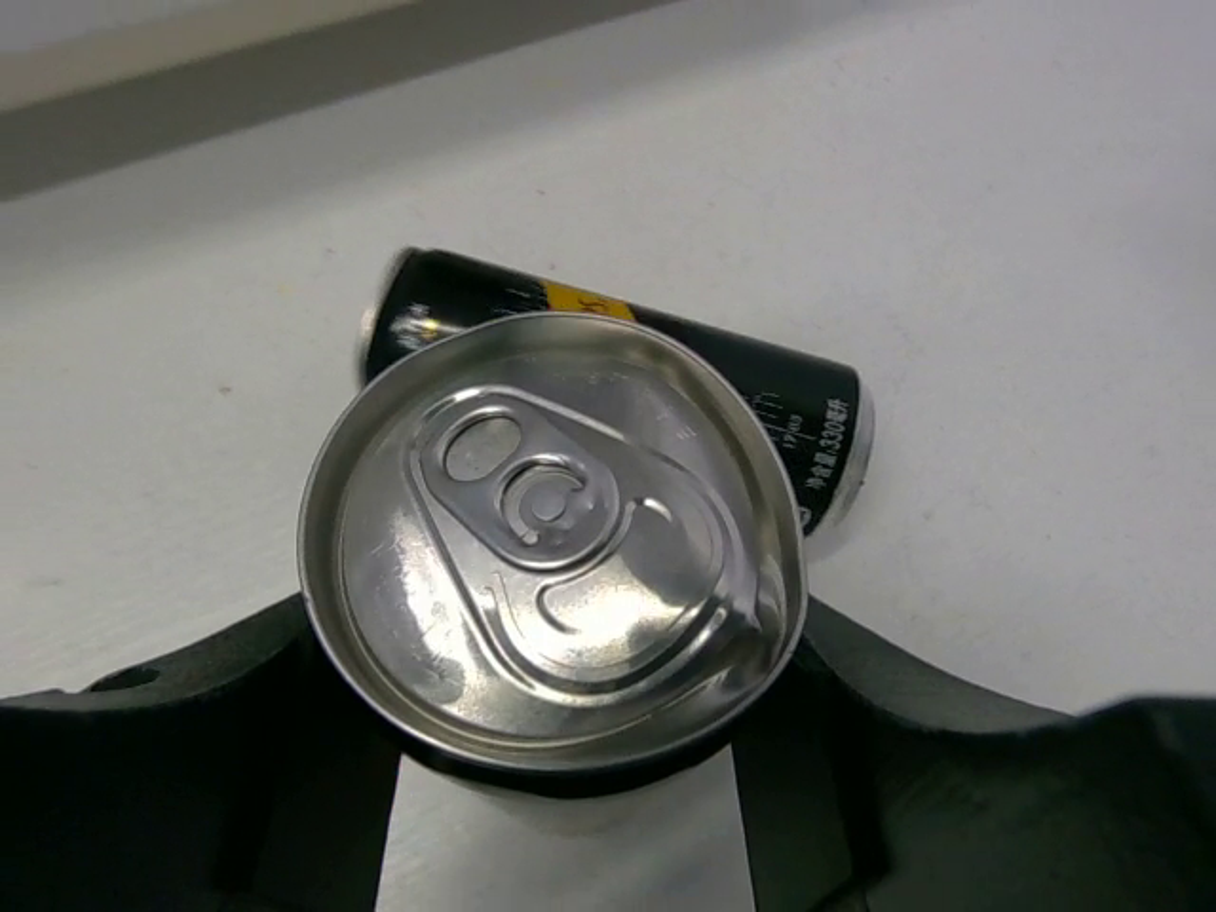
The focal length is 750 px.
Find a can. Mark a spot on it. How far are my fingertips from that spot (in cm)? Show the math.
Where the fingertips would meet: at (575, 549), depth: about 14.9 cm
Can: at (551, 536), depth: about 9.0 cm
Ahead = object depth - fingertip depth = 9.0 - 14.9 = -5.9 cm
Right of the fingertips: about 0.0 cm
Down from the fingertips: about -0.9 cm
Straight-line distance = sqrt(ahead^2 + right^2 + down^2) = sqrt((-5.9)^2 + 0.0^2 + (-0.9)^2) = 6.0 cm
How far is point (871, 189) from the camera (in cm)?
32.0
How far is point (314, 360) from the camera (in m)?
0.262
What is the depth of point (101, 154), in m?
0.284
